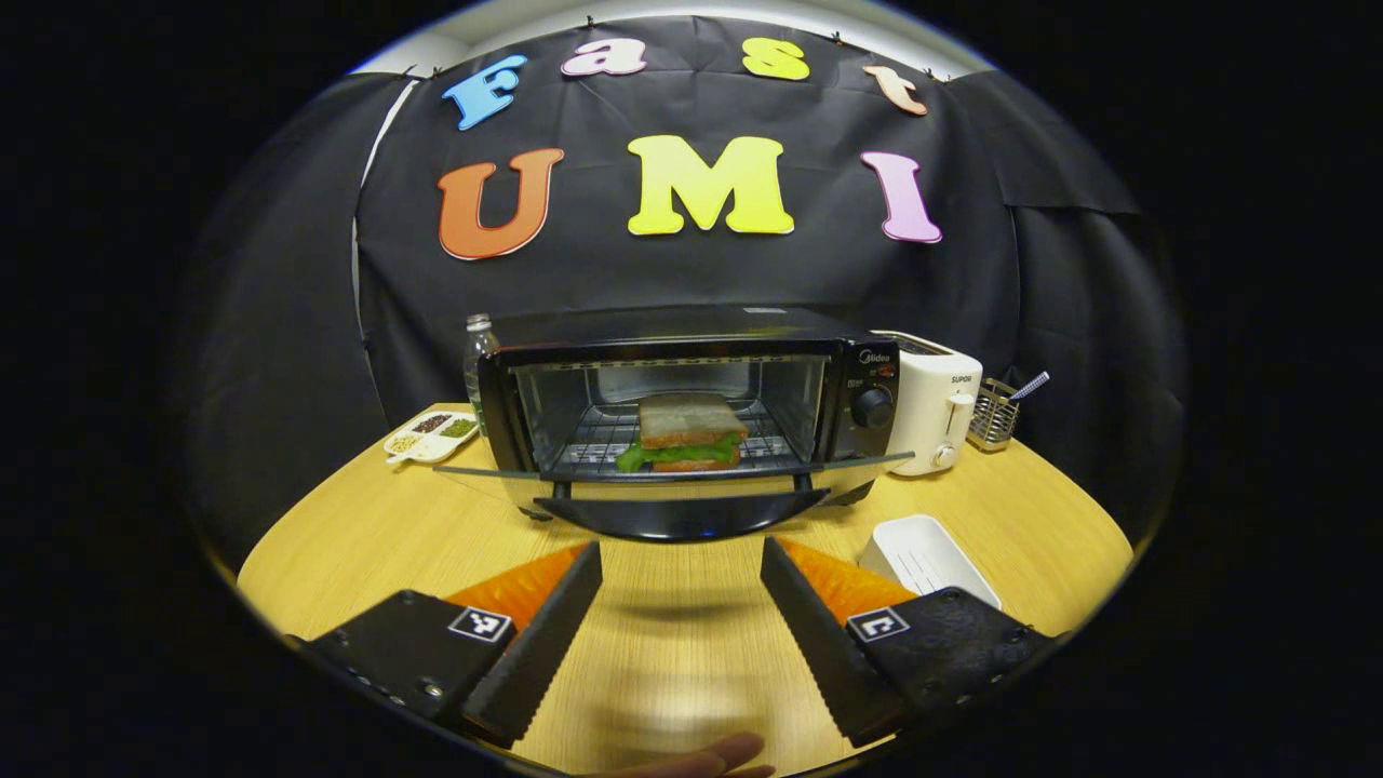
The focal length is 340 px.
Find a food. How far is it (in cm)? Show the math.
Location: (694, 433)
Opposite edges: (640, 432), (747, 432)
Size in pixels = 747 − 640 = 107 px
Real size ≈ 9.9 cm
Depth = focal length × real size / size in pixels = 340 × 9.9 / 107 = 31.5 cm
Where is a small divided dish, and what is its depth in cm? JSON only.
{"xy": [419, 444], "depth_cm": 39.7}
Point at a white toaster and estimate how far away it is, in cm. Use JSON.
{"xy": [938, 376], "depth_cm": 27.8}
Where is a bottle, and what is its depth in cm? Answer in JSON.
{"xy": [478, 327], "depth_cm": 33.3}
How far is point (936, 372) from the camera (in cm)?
27.8
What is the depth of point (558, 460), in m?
0.327
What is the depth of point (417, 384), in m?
0.649
